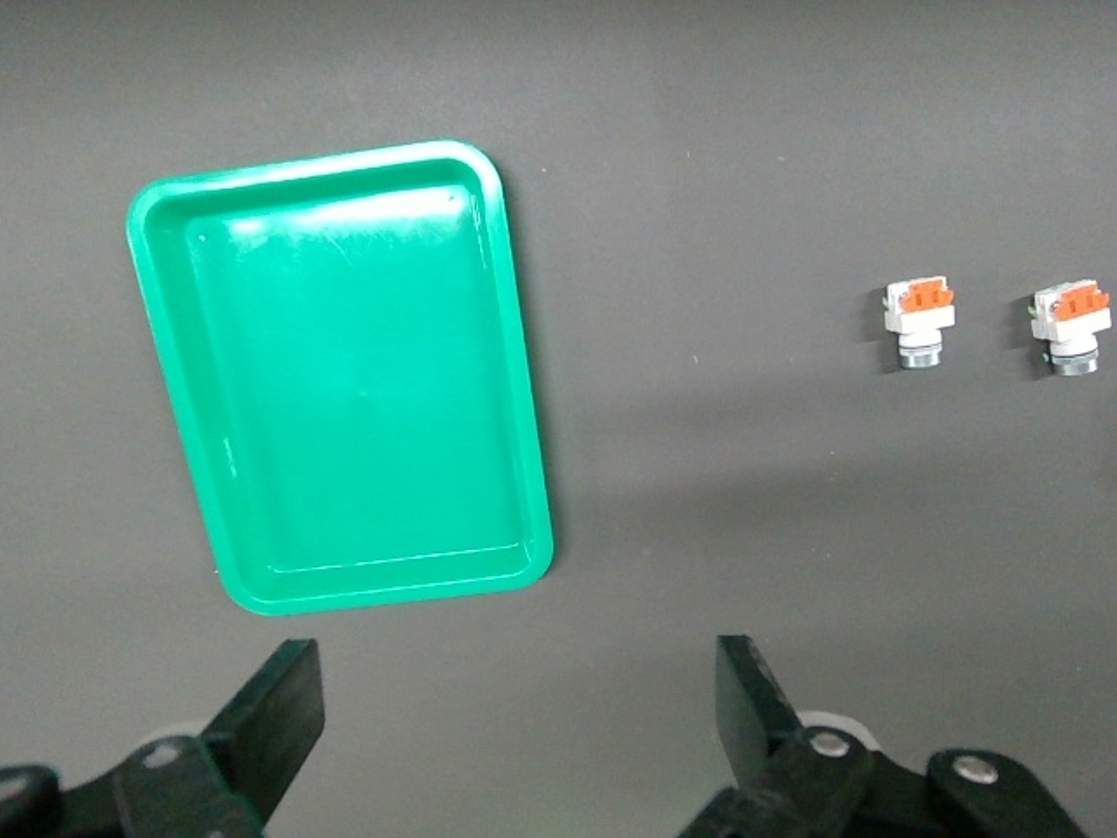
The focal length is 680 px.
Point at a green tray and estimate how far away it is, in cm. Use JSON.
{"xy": [332, 301], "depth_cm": 50.4}
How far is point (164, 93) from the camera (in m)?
0.471
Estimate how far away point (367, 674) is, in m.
0.582
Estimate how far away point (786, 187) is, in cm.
48.1
